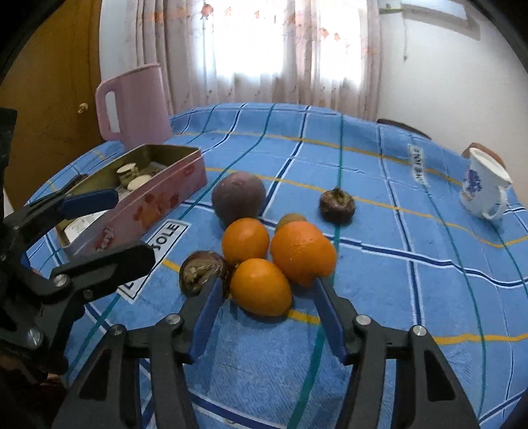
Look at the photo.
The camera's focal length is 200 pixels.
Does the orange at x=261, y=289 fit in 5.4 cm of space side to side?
yes
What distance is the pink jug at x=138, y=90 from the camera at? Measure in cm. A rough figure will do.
Somewhere near 31 cm.
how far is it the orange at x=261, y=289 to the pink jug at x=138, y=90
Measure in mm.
Around 498 mm, point to point.
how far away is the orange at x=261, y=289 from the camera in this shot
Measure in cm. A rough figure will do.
Roughly 11 cm.
